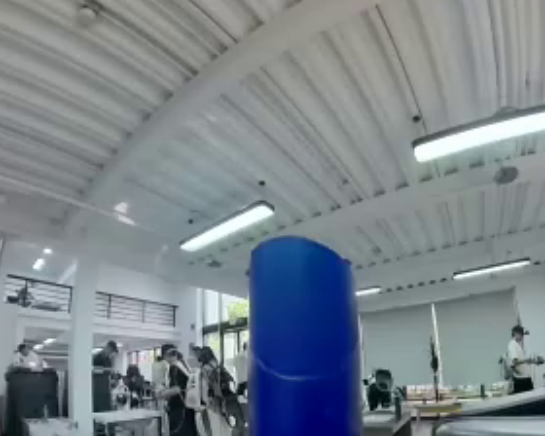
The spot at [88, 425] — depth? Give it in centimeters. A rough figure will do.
Approx. 238 cm.
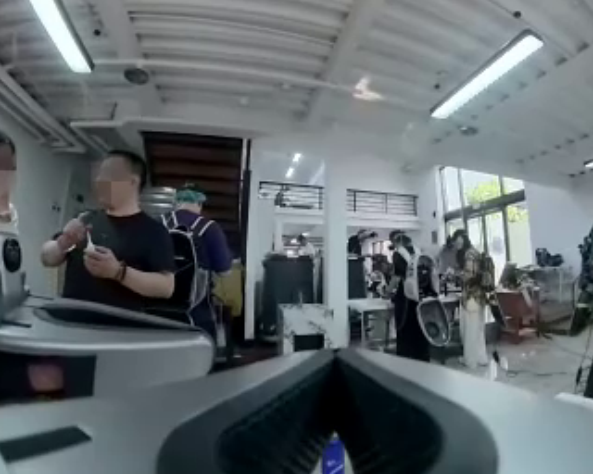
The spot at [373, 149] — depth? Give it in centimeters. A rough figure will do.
Approx. 335 cm.
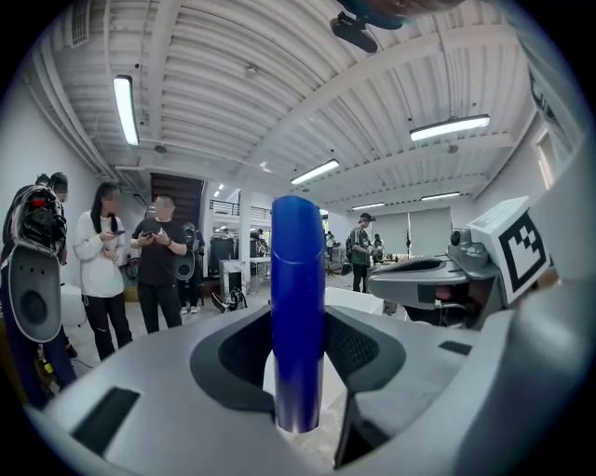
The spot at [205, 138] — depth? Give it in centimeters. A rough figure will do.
Approx. 188 cm.
